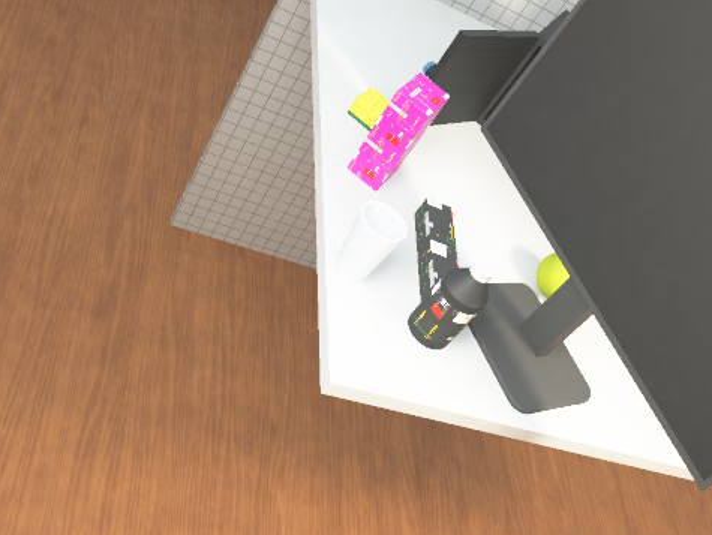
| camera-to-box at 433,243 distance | 1.23 m |
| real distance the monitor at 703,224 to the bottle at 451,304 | 0.32 m |
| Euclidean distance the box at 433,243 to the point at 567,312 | 0.22 m |
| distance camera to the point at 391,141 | 1.25 m |
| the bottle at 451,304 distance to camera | 1.09 m |
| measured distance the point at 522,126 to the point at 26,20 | 1.87 m |
